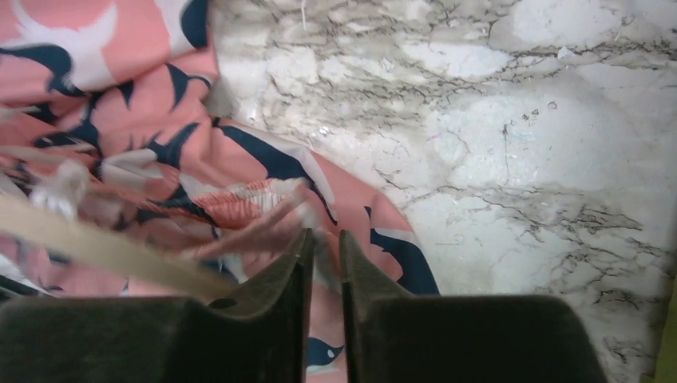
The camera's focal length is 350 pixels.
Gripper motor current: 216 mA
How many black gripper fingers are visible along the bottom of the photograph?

Two

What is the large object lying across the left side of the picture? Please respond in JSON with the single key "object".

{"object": "patterned pink fabric"}

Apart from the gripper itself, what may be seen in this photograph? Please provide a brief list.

Patterned pink fabric, a marbled surface, a blurred beige strip

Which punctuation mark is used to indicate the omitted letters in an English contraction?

The apostrophe

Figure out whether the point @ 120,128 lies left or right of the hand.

Left.

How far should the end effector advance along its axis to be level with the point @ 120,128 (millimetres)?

About 143 mm.

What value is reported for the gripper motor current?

The gripper motor current is 216 mA.

